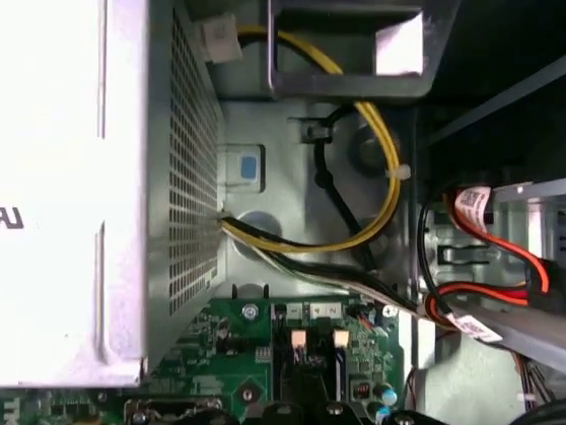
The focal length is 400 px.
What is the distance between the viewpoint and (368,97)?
75mm

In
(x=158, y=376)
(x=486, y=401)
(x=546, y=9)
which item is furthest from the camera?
(x=486, y=401)

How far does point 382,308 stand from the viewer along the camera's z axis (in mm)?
211

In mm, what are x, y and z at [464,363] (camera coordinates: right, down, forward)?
(105, 87, 230)

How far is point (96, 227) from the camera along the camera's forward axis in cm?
6.8

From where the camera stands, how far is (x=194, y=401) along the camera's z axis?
20.3cm

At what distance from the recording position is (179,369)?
0.206 m

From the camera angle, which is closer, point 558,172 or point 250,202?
point 558,172

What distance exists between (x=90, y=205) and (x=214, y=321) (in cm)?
15.2

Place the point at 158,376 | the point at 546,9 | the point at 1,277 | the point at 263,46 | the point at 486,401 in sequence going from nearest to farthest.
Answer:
1. the point at 1,277
2. the point at 546,9
3. the point at 263,46
4. the point at 158,376
5. the point at 486,401

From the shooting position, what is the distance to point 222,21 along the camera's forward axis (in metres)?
0.131

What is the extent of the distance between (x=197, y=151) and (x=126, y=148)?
59 mm

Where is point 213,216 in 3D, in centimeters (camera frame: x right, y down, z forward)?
(-2.9, 0.2, 17.0)

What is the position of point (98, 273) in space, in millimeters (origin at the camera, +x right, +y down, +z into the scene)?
(-32, 10, 68)

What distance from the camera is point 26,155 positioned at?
6.8cm

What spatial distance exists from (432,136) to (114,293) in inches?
7.73

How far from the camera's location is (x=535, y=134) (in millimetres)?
136

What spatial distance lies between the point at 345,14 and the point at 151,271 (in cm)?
6.0

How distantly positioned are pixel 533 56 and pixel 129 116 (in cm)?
15.7

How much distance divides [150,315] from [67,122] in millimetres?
37

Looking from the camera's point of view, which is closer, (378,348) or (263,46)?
(263,46)

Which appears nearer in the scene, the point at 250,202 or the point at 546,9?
the point at 546,9

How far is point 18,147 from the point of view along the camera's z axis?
0.068m
